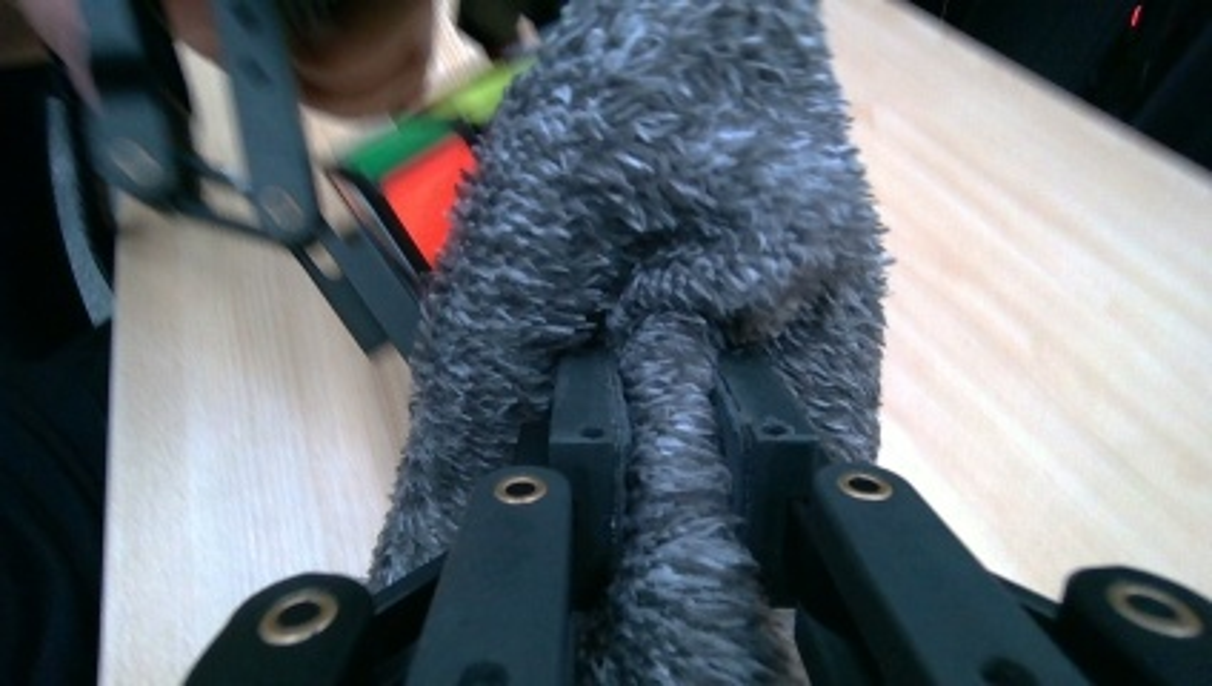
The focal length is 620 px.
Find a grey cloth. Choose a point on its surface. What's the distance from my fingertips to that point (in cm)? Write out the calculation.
Where the fingertips would meet: at (653, 390), depth ~ 11.2 cm
Grey cloth: at (673, 227), depth ~ 9.0 cm
Ahead = object depth - fingertip depth = 9.0 - 11.2 = -2.2 cm
Right of the fingertips ~ 0.1 cm
Down from the fingertips ~ -2.5 cm
Distance = sqrt(ahead**2 + right**2 + down**2) = sqrt((-2.2)**2 + 0.1**2 + (-2.5)**2) = 3.3 cm
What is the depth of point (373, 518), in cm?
19.4
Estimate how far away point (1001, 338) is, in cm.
27.7
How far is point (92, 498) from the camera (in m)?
0.225
